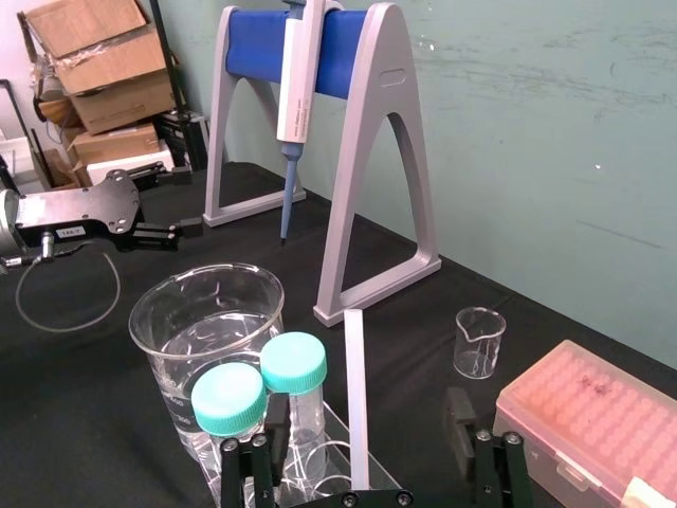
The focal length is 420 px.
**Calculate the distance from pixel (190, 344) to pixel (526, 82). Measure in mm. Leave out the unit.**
592

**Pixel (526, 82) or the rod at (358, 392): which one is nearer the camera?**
rod at (358, 392)

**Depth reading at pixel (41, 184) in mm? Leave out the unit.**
1130

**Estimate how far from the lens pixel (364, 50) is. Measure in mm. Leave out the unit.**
316

